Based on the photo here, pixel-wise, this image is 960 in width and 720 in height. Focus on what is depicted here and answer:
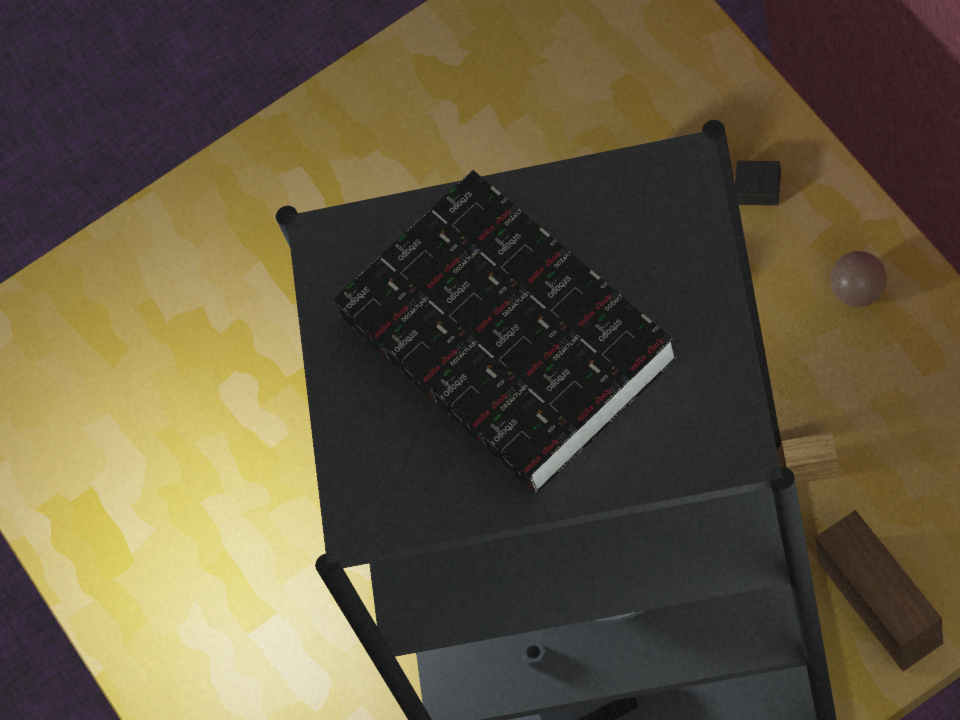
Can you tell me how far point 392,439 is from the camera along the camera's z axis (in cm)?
215.8

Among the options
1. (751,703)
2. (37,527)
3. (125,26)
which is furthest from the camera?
(125,26)

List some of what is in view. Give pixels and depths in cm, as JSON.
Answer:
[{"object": "block", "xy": [879, 590], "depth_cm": 262.0}, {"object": "book", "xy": [506, 330], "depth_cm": 214.2}]

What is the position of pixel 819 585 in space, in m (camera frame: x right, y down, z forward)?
(0.328, 0.218, 2.710)

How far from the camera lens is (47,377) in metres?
2.95

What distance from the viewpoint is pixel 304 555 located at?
2.81 m

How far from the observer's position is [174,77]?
3897 millimetres

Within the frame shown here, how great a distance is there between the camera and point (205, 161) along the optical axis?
303.3 cm

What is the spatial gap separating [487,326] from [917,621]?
2.170 ft

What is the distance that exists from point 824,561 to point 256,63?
1487 mm

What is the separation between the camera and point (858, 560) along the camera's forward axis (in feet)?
8.65

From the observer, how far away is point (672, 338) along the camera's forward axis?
215.5 centimetres

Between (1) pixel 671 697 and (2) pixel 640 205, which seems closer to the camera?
(2) pixel 640 205

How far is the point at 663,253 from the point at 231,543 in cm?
80.3

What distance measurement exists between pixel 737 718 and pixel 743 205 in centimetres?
55.7

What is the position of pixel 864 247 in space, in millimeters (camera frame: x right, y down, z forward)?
(391, -114, 2856)

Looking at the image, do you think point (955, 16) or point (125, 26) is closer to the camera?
point (955, 16)

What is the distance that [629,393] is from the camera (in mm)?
2128
